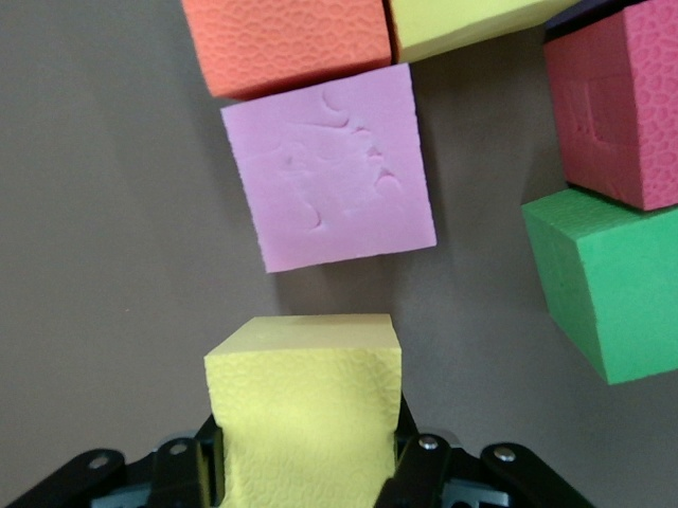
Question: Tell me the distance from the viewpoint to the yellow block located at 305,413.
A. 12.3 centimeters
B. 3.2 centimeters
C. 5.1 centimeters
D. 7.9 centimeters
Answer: A

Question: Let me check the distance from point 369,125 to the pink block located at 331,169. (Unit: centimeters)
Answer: 1.9 centimeters

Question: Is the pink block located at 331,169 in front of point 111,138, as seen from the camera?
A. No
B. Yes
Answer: B

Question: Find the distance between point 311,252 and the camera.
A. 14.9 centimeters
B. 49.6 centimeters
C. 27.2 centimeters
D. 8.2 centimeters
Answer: A

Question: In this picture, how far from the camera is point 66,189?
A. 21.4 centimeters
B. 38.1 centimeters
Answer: A

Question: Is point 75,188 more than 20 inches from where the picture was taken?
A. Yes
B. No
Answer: B

